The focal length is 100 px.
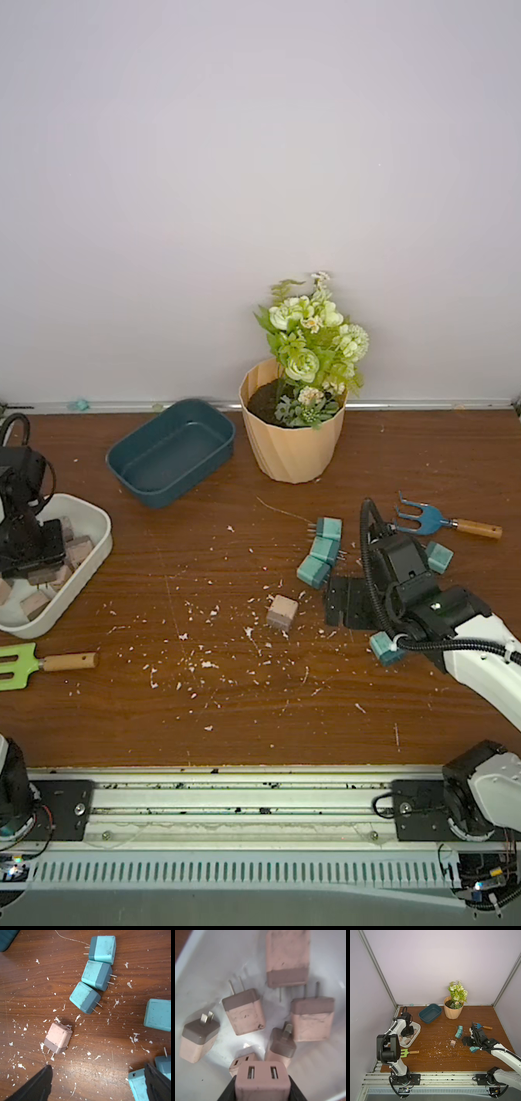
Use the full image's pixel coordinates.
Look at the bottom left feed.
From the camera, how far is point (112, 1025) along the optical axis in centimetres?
18.0

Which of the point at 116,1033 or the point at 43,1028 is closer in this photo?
the point at 116,1033

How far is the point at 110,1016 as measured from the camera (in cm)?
18.2

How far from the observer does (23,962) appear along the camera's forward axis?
0.288 metres

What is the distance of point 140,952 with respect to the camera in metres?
0.172

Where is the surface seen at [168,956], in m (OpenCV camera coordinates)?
(0.143, -0.095, 0.154)

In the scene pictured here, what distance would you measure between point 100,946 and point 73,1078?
0.800ft

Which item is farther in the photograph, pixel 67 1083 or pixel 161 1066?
pixel 67 1083

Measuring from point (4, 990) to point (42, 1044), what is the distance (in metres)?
0.205

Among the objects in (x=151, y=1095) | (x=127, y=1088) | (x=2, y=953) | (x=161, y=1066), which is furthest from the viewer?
(x=2, y=953)

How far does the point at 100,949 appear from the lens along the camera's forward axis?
0.569 ft

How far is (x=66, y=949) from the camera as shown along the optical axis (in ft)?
0.775

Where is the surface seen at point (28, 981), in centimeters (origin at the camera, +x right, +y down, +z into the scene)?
(-15.2, -8.5, 27.5)

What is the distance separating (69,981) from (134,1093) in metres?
0.227

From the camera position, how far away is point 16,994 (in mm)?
288

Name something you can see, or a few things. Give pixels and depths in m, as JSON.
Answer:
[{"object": "lone pink plug", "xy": [58, 1038], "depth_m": 0.190}]

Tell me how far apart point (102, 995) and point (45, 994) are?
146mm

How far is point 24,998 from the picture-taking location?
275mm
